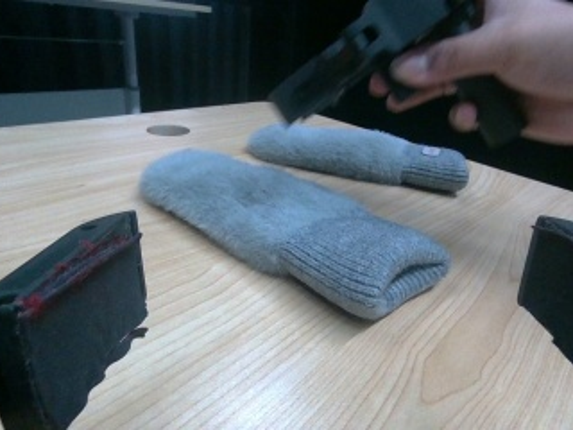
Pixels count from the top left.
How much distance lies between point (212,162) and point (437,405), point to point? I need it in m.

Approx. 0.219 metres

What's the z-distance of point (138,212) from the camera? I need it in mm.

Approx. 278 millimetres

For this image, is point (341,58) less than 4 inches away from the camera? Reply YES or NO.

NO

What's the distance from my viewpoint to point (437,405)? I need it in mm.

Approx. 154 millimetres

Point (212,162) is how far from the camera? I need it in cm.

Approx. 29.7 centimetres

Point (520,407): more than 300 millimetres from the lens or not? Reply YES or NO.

NO

